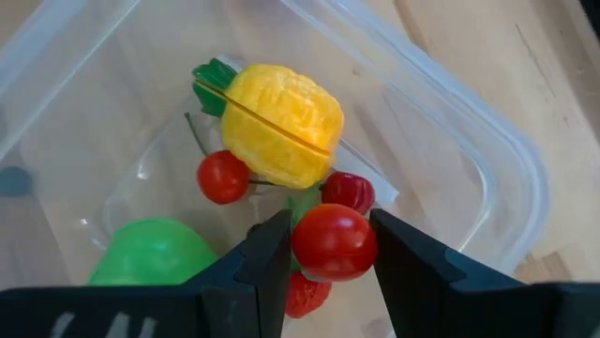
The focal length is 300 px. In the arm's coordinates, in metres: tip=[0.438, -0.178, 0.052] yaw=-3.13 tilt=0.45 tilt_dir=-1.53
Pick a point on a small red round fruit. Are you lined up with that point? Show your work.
Small red round fruit: pixel (335, 241)
Where the gripper would land: (331, 222)
Gap right in the image ~ -0.001 m
Gap up in the image ~ -0.004 m
Image right, in the arm's axes = (cos(yaw), sin(yaw)) = (cos(-3.13), sin(-3.13)) = (-1.000, -0.012)
Image up, in the arm's axes = (-sin(yaw), cos(yaw)) = (0.012, -1.000)
Move = gap right * image right + gap up * image up = -0.001 * (-1.000, -0.012) + (-0.004) * (0.012, -1.000) = (0.001, 0.004) m
New position = tip + move = (0.438, -0.178) + (0.001, 0.004) = (0.439, -0.174) m
Distance to move = sqrt(0.001**2 + 0.004**2) = 0.004 m
Lined up (within 0.02 m)? 0.004 < 0.02, so yes
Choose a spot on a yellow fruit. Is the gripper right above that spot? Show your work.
Yellow fruit: pixel (280, 122)
Where the gripper would land: (331, 222)
Gap right in the image ~ -0.020 m
Gap up in the image ~ 0.038 m
Image right, in the arm's axes = (cos(yaw), sin(yaw)) = (cos(-3.13), sin(-3.13)) = (-1.000, -0.012)
Image up, in the arm's axes = (-sin(yaw), cos(yaw)) = (0.012, -1.000)
Move = gap right * image right + gap up * image up = -0.020 * (-1.000, -0.012) + 0.038 * (0.012, -1.000) = (0.020, -0.038) m
New position = tip + move = (0.438, -0.178) + (0.020, -0.038) = (0.458, -0.216) m
Distance to move = sqrt(0.020**2 + (-0.038)**2) = 0.043 m
Lined up (within 0.02 m)? 0.043 >= 0.02, so no
